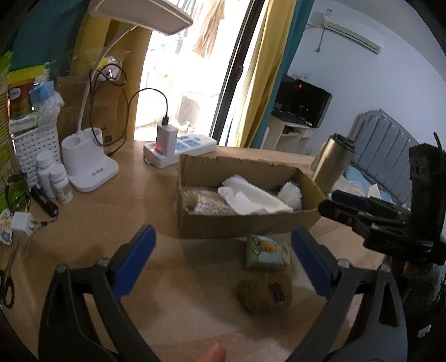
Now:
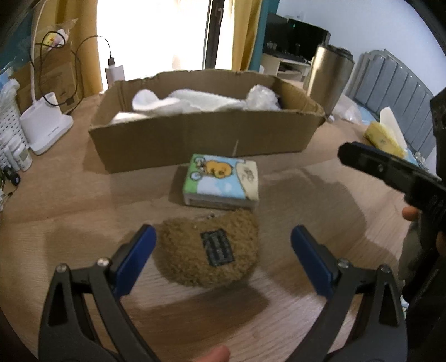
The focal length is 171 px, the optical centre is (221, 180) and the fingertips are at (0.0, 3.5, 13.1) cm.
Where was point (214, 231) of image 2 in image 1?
[273, 284]
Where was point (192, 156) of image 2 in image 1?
[250, 236]
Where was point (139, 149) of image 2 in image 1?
[217, 230]
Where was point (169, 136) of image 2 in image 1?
[242, 225]
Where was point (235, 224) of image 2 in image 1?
[282, 279]
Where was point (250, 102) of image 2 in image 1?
[284, 196]
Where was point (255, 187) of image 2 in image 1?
[288, 258]
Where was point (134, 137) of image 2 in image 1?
[220, 224]
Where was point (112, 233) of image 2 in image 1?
[195, 286]
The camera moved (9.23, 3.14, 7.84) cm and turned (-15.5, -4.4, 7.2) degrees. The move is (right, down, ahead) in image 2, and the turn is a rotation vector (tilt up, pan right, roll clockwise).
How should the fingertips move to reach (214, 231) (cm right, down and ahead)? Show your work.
Same point in image 1: (273, 284)
Lens distortion: too large to triangulate
Estimated depth: about 10.8 cm
Right of the camera: about -0.5 cm
Down from the camera: about 3.4 cm
From the fingertips = (right, down, depth) - fingertips = (-0.5, 3.4, 10.8) - (0.0, 3.5, 13.1) = (-0.5, -0.1, -2.3) cm
Between the fingers? yes
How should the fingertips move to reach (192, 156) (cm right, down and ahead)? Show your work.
Same point in image 1: (250, 236)
Lens distortion: small
With the camera's turn undone = (250, 236) rotated by (15.5, 4.4, -7.2) degrees = (266, 184)
Disparity in x = 266 - 192 = 74 px
Pixels from centre = 266 - 221 = 45 px
Depth = (focal length * move right - pixels from centre * move ahead) / disparity = (171 * 9.23 - 45 * 7.84) / 74 = (1578.33 - 352.8) / 74 = 1225.53 / 74 = 16.6 cm
Right of the camera = (x - centre x) * depth / focal length = (192 - 221) * 16.6 / 171 = -2.8 cm
Down from the camera = (y - centre y) * depth / focal length = (156 - 180) * 16.6 / 171 = -2.3 cm
From the fingertips = (right, down, depth) - fingertips = (-2.8, -2.3, 16.6) - (0.0, 3.5, 13.1) = (-2.8, -5.8, 3.5) cm
Between the fingers? no
